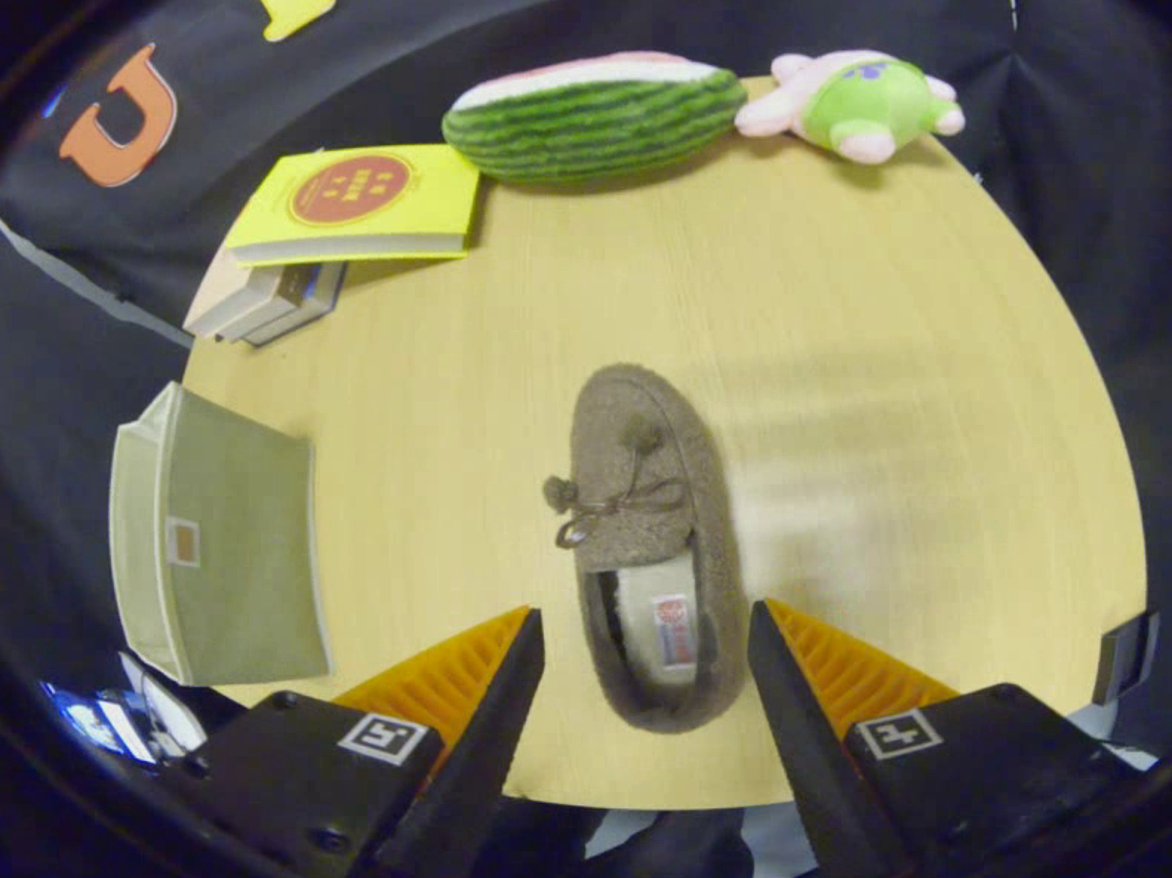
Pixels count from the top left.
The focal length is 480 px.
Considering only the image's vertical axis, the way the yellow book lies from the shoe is up.
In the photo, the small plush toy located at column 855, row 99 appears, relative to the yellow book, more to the right.
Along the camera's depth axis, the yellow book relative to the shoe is farther.
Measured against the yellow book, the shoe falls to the right in the image.
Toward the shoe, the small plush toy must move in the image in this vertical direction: down.
